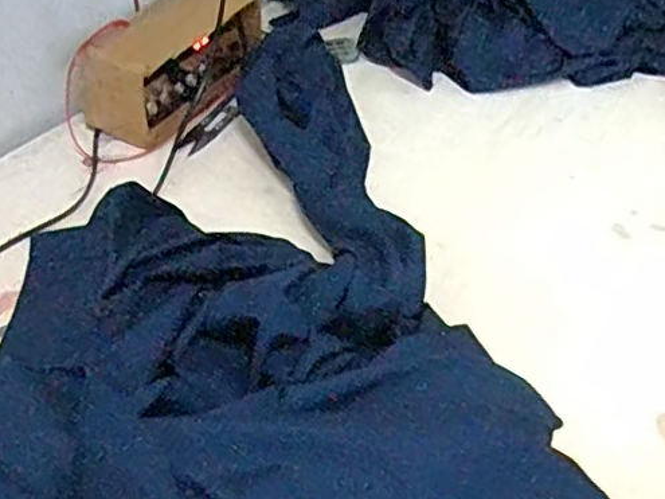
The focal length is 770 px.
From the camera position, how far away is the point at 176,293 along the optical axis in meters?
0.46

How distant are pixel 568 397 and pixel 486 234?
0.15m

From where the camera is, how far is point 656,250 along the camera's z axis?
58.6 cm

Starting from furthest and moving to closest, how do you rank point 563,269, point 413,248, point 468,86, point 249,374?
point 468,86 → point 563,269 → point 413,248 → point 249,374

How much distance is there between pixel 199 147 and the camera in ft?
2.12

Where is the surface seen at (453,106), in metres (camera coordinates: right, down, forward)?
(0.108, -0.129, 0.713)

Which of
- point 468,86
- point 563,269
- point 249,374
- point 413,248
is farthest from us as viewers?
point 468,86

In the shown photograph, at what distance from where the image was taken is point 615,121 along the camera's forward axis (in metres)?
0.70

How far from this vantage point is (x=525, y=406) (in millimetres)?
436

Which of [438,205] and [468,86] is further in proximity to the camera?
[468,86]

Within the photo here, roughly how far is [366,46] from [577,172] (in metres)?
0.24

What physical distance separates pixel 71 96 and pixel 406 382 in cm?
38.9

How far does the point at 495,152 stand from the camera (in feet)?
2.20

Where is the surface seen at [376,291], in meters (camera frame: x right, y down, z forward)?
(0.025, 0.024, 0.448)

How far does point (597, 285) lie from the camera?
56.1cm

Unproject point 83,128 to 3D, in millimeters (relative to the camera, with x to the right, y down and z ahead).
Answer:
(-219, -107, 658)

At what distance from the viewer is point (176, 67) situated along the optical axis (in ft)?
2.18

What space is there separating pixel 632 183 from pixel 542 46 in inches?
6.42

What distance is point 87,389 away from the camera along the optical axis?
371 millimetres

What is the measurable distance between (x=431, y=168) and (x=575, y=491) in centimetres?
31.7

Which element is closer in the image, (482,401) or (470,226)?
(482,401)

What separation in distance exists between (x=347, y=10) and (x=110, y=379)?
1.673 ft

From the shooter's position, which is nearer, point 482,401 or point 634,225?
point 482,401
